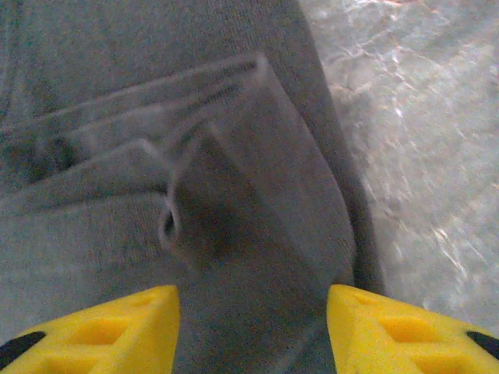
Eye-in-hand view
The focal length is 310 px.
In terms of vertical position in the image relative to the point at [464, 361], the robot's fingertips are further up.
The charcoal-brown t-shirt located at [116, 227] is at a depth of 10.7 cm.
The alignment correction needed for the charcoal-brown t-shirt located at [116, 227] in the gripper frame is 4.8 cm left and 1.2 cm up.
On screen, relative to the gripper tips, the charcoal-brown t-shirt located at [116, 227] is higher.
